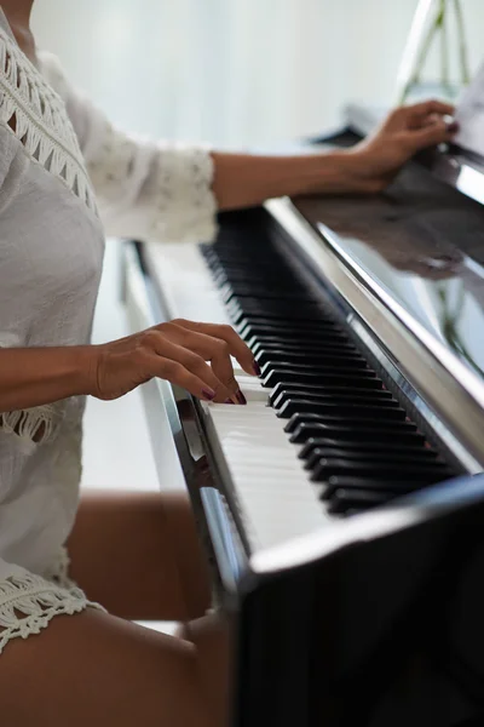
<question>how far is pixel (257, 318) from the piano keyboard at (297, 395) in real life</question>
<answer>It's about 40 cm.</answer>
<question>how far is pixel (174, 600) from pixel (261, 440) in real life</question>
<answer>It's about 75 cm.</answer>
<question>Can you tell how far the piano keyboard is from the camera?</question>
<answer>Somewhere near 241 cm.</answer>
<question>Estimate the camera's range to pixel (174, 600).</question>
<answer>It's about 291 cm away.</answer>
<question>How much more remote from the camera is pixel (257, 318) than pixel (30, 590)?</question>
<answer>Looks like 39 cm.</answer>
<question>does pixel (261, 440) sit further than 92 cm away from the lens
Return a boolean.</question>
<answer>True</answer>
